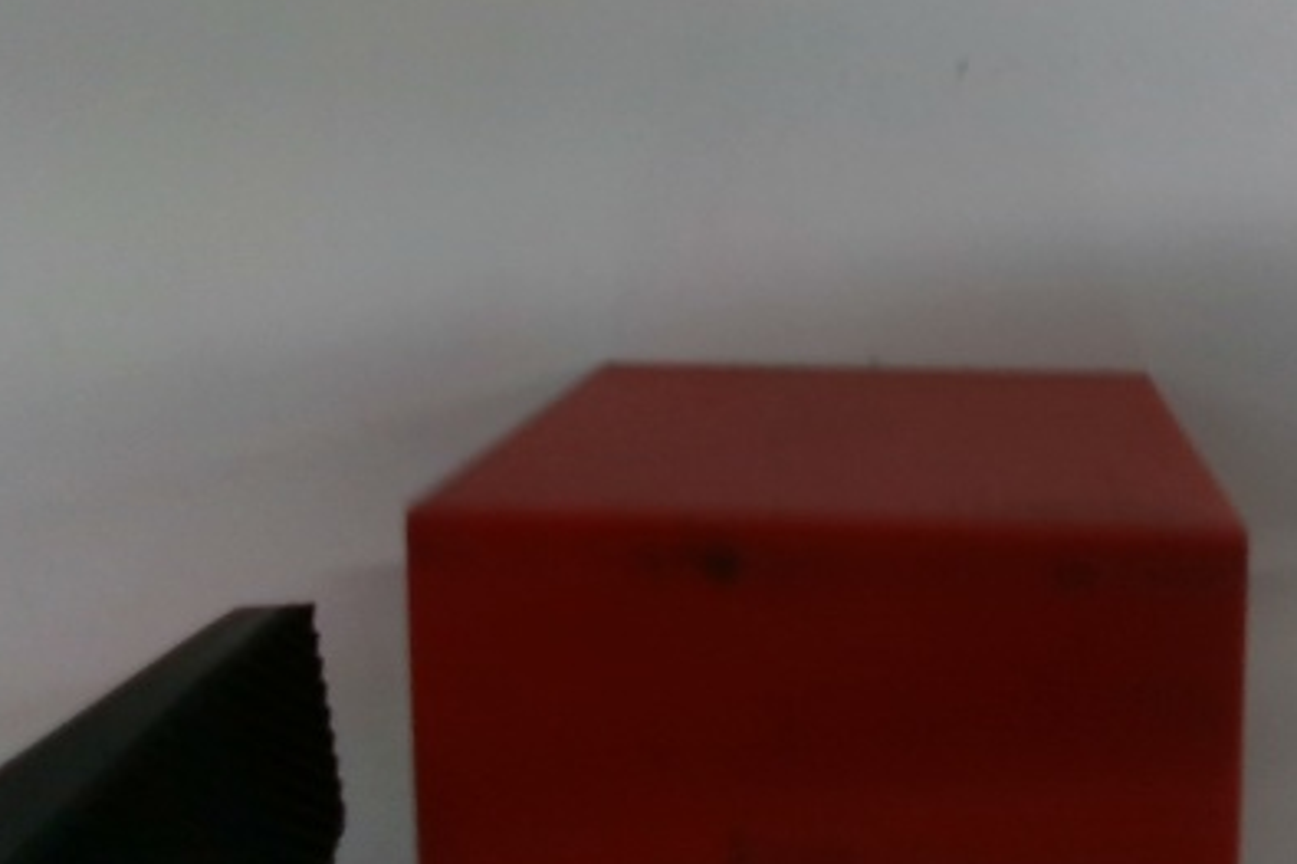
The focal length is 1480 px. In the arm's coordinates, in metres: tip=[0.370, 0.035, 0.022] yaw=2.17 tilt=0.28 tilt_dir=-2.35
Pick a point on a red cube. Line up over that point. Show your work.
Red cube: pixel (829, 622)
Spot straight below the gripper: (880, 716)
Offset right in the image ≈ -0.003 m
Offset up in the image ≈ 0.014 m
Image right, in the arm's axes = (cos(yaw), sin(yaw)) = (cos(2.17), sin(2.17)) = (-0.564, 0.826)
Image up, in the arm's axes = (-sin(yaw), cos(yaw)) = (-0.826, -0.564)
Move = offset right × image right + offset up × image up = -0.003 × (-0.564, 0.826) + 0.014 × (-0.826, -0.564) = (-0.010, -0.010) m
New position = tip + move = (0.370, 0.035) + (-0.010, -0.010) = (0.360, 0.025) m
Distance to move = √((-0.010)² + (-0.010)²) = 0.014 m
Lined up to begin with (within 0.02 m)? 0.014 < 0.02, so yes
